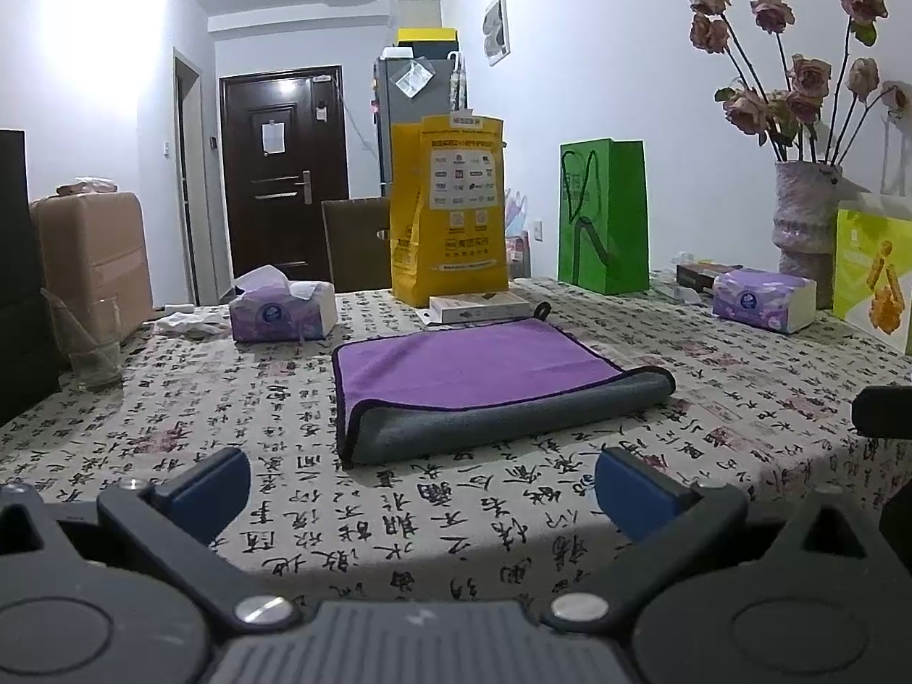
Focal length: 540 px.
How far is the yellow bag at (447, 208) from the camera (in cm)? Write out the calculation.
Real size ~ 19.3 cm
Edge pixels: (391, 211), (503, 207)
Size in the image = sqrt((503 - 391)**2 + (211 - 207)**2) = 112 px
Distance = focal length * real size / size in the image = 540 * 19.3 / 112 = 93.1 cm
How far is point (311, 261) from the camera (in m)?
5.000
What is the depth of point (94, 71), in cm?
248.6
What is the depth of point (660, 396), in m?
0.447
